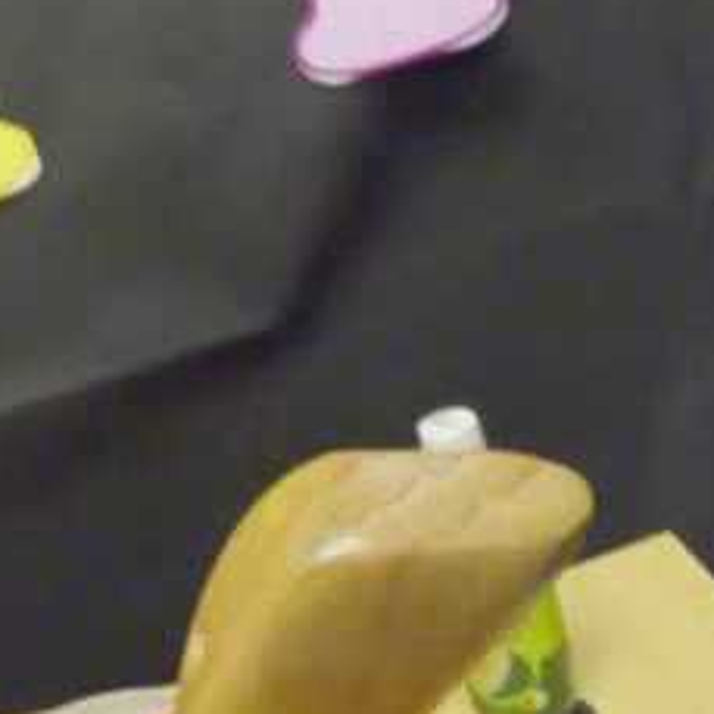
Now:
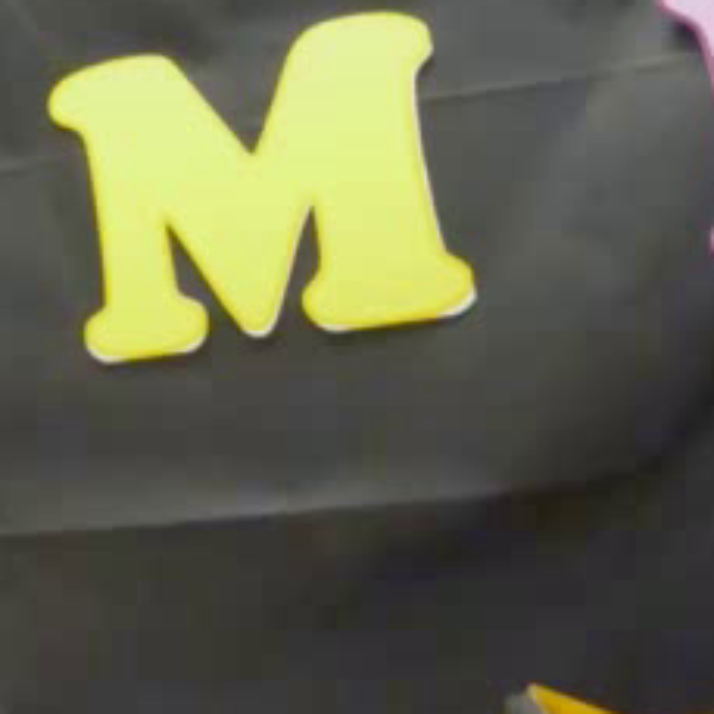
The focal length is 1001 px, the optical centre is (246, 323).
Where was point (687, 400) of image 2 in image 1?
[308, 246]
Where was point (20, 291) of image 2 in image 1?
out of view
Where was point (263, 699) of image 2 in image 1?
out of view
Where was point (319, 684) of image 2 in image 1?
out of view
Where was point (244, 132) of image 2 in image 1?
out of view
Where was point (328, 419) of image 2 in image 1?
out of view
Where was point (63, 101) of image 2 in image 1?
out of view
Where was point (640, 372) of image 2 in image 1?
[245, 224]
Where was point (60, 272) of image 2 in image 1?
out of view
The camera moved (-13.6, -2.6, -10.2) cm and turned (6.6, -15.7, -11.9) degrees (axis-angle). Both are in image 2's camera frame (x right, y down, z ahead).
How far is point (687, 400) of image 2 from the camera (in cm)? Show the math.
Match in image 1: (308, 246)
Lens distortion: too large to triangulate
Depth: about 82.6 cm
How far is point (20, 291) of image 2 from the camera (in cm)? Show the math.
Match in image 1: out of view, so can't triangulate
Depth: about 91.4 cm
